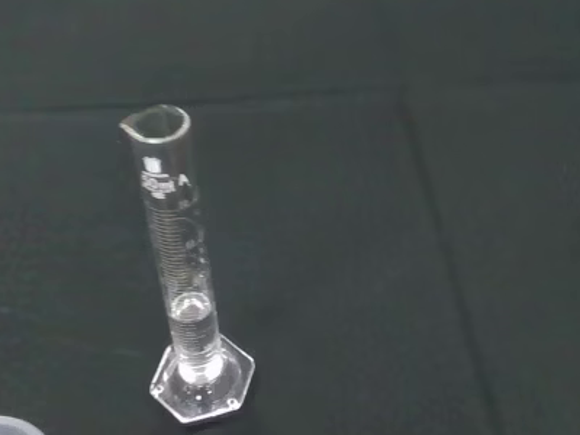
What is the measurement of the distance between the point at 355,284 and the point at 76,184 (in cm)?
22.9

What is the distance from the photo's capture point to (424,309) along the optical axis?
22.42 inches

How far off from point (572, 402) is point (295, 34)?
1.417 ft

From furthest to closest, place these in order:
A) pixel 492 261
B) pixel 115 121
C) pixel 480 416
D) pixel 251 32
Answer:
pixel 251 32
pixel 115 121
pixel 492 261
pixel 480 416

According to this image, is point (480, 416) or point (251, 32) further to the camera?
point (251, 32)

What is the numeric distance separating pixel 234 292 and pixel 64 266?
11.9 cm

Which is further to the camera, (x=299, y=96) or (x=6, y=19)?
(x=6, y=19)

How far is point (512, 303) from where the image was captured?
571 mm

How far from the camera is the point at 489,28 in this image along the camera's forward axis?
0.804 meters

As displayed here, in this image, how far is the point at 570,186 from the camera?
64.8cm

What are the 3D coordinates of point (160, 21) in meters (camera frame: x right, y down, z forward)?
(-0.121, -0.184, 0.829)

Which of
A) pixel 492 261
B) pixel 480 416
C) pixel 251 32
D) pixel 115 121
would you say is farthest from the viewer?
pixel 251 32

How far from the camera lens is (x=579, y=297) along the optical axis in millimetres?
573

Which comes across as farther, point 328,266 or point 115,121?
point 115,121

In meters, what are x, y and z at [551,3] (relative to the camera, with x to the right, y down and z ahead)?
(0.249, -0.204, 0.830)

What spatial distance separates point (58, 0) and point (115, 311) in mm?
404

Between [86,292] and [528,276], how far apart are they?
0.293 meters

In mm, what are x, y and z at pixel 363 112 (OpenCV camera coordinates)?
(60, -86, 720)

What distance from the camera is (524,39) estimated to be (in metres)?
0.789

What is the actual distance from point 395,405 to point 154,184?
206 millimetres

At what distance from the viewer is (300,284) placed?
1.930ft

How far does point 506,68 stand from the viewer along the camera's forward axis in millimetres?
756

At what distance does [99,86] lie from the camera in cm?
75.8
